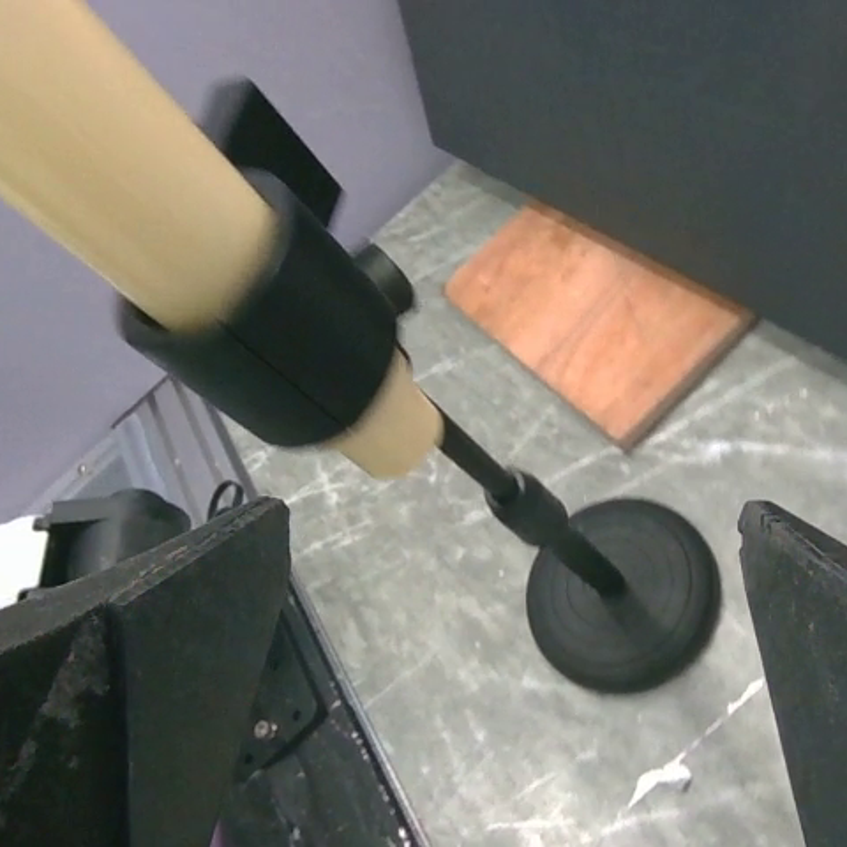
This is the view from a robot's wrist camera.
When the clip near (281, 334) is spotted after the microphone near (43, 126) during a straight side-to-side glance across the photo, toward which side, right or left, is the glance moving? right
To stack the clip near (281, 334) on top of the microphone near (43, 126), which way across the picture must the clip near (281, 334) be moved, left or right? left
If you read the image row by row starting at the top edge, which of the clip near (281, 334) or the microphone near (43, 126) comes up first? the microphone
